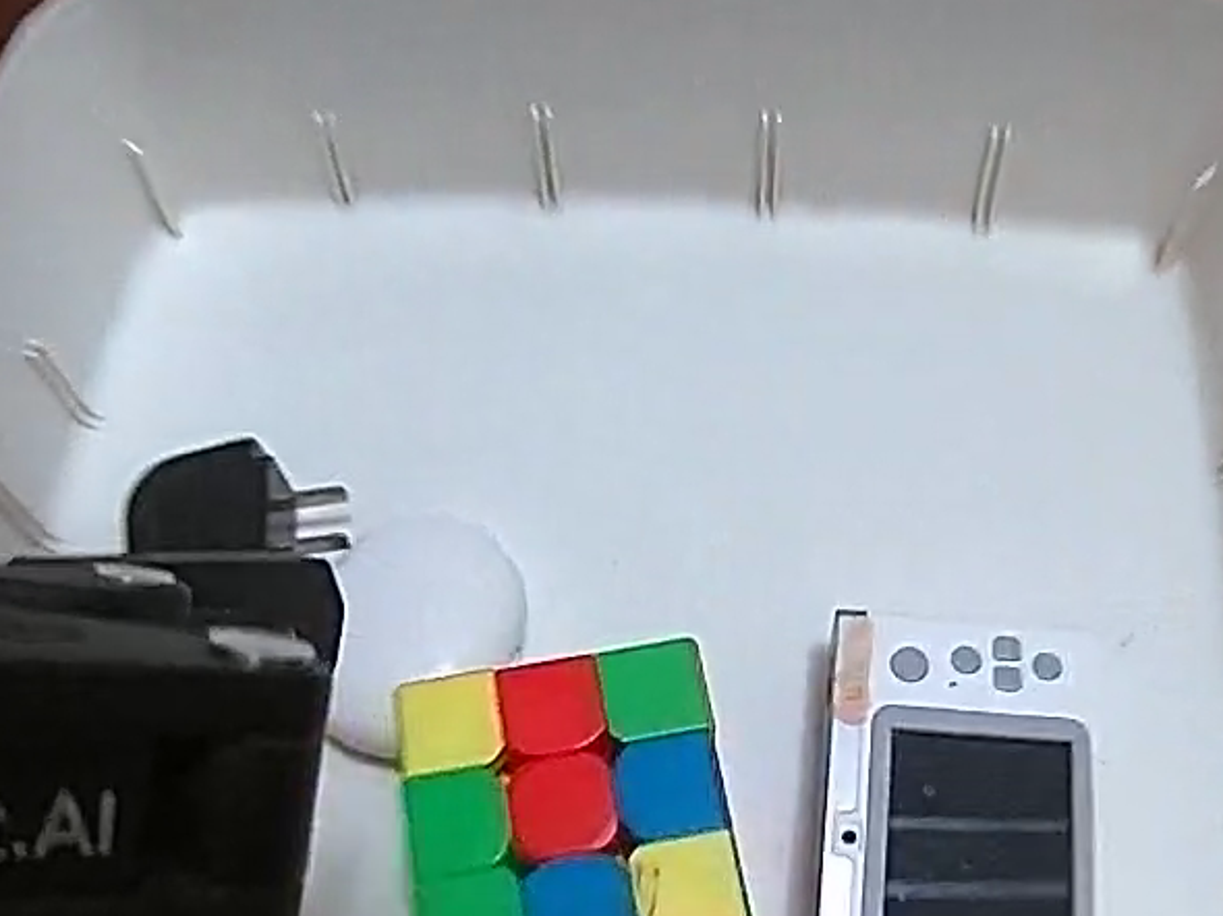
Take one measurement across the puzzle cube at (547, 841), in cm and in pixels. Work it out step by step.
Actual size ≈ 5.2 cm
Edge pixels: (409, 865), (728, 812)
Apparent size = √((728 - 409)² + (865 - 812)²) = 323 px
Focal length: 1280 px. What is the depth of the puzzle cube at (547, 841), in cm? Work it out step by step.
Distance = focal length · actual size / apparent size = 1280 · 5.2 / 323 = 20.6 cm
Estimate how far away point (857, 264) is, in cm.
31.2
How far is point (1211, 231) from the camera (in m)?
0.285
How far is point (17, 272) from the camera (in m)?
0.266
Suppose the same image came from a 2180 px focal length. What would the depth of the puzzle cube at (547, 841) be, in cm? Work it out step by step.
Distance = focal length · actual size / apparent size = 2180 · 5.2 / 323 = 35.1 cm
